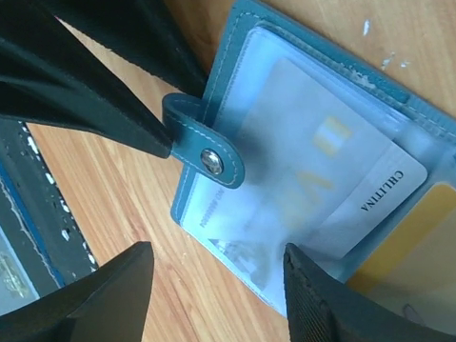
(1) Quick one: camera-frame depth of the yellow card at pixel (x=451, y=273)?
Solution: Roughly 0.105 m
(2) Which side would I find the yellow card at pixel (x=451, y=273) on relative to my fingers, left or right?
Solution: Right
